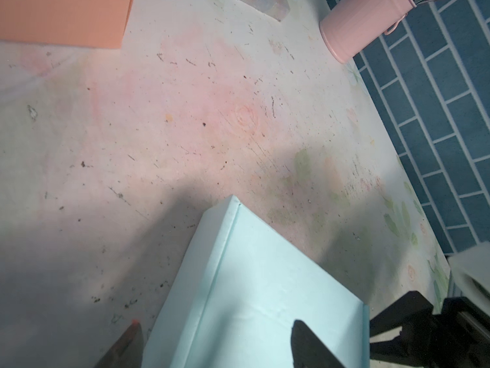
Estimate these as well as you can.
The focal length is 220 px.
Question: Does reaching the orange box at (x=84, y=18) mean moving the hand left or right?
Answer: Looks like left.

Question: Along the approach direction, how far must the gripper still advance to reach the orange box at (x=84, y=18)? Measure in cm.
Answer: 11.1 centimeters from the fingertips.

